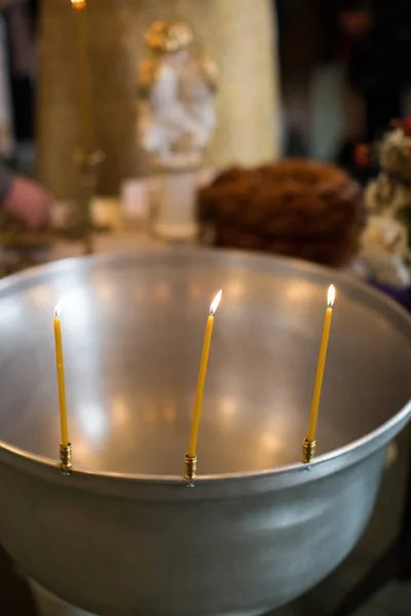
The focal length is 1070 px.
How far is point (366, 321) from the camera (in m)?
1.620
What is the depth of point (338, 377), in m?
1.664
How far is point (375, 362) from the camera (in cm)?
157.9
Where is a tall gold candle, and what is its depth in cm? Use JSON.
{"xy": [320, 379], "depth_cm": 127.1}
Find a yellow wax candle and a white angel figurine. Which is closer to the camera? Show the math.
Yellow wax candle: pixel (202, 377), depth ≈ 124.0 cm
White angel figurine: pixel (176, 98), depth ≈ 223.4 cm
Compare the depths: 124.0 < 223.4
Closer: yellow wax candle
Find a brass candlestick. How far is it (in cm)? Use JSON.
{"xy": [86, 194], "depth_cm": 217.2}
